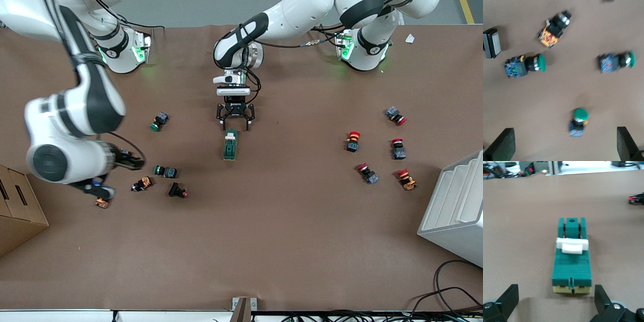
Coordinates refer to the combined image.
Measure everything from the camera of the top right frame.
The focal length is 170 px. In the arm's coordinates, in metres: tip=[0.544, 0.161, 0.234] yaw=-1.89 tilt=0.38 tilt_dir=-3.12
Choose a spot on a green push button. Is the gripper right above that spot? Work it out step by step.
Green push button: at (579, 121)
Spot straight below the gripper: (556, 44)
Gap right in the image ≈ 0.045 m
Gap up in the image ≈ -0.200 m
Image right, in the arm's axes = (cos(yaw), sin(yaw)) = (cos(-1.89), sin(-1.89)) = (-0.314, -0.949)
Image up, in the arm's axes = (-sin(yaw), cos(yaw)) = (0.949, -0.314)
Move = gap right · image right + gap up · image up = 0.045 · (-0.314, -0.949) + (-0.200) · (0.949, -0.314) = (-0.204, 0.020) m
New position = tip + move = (0.544, 0.161) + (-0.204, 0.020) = (0.340, 0.181) m
Distance to move = √((-0.204)² + 0.020²) = 0.205 m
Lined up (within 0.02 m)? 0.205 ≥ 0.02, so no
